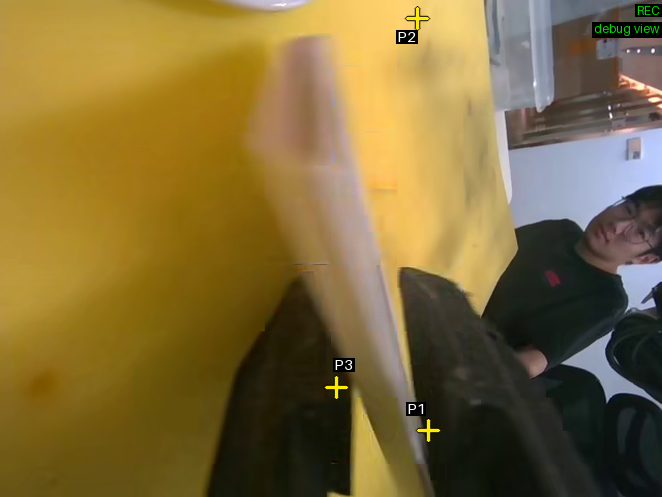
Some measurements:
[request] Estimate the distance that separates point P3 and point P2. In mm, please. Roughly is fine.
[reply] approx. 178 millimeters
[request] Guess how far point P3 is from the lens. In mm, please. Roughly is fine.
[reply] approx. 61 millimeters
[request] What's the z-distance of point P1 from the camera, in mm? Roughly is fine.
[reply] approx. 63 millimeters
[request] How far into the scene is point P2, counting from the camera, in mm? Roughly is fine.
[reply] approx. 183 millimeters
